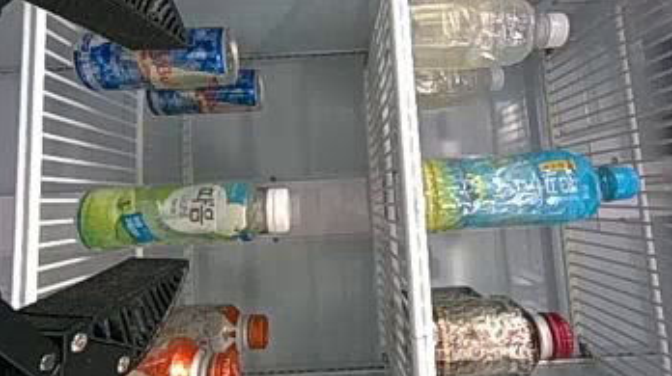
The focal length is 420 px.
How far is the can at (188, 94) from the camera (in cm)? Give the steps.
Actual size ~ 13.5 cm
Edge pixels: (147, 98), (260, 89)
Apparent size = sqrt((260 - 147)**2 + (98 - 89)**2) = 113 px
Depth = focal length * actual size / apparent size = 420 * 13.5 / 113 = 50.2 cm
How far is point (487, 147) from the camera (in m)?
0.666
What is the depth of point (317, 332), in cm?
62.9
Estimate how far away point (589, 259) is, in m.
0.595
